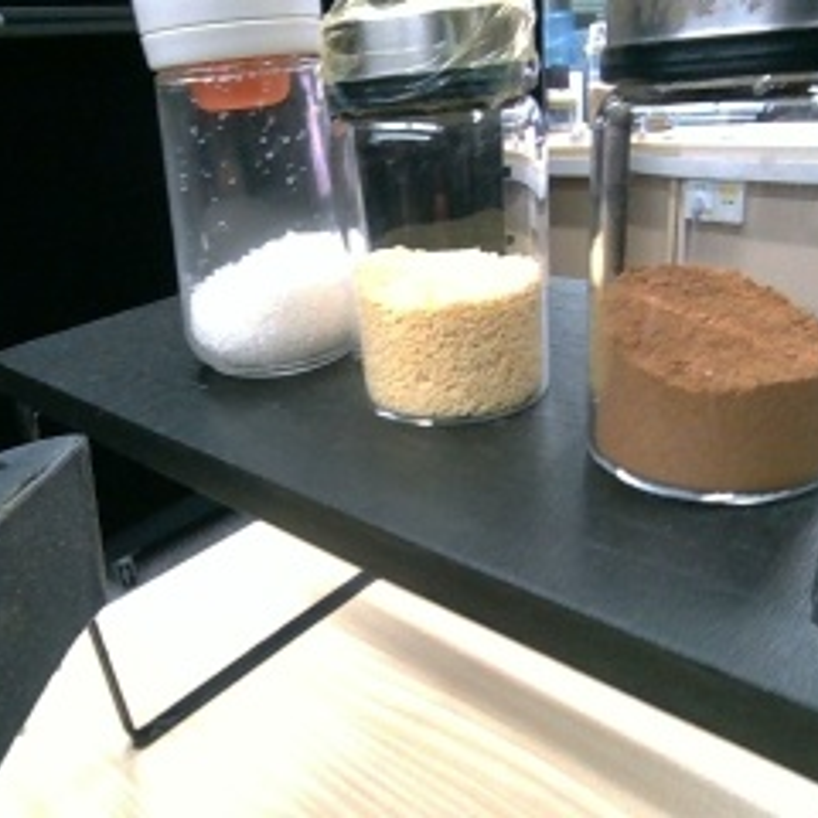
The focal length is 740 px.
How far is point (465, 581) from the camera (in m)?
0.154
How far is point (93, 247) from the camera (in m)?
1.260
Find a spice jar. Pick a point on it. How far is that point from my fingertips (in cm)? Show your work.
Where the fingertips would meet: pixel (442, 452), depth ≈ 11.2 cm
Spice jar: pixel (427, 59), depth ≈ 17.2 cm
Ahead = object depth - fingertip depth = 17.2 - 11.2 = 6.0 cm
Right of the fingertips ≈ 0.1 cm
Down from the fingertips ≈ -8.8 cm
Total distance = sqrt(ahead^2 + right^2 + down^2) = sqrt(6.0^2 + 0.1^2 + (-8.8)^2) = 10.7 cm
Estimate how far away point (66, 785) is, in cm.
37.3
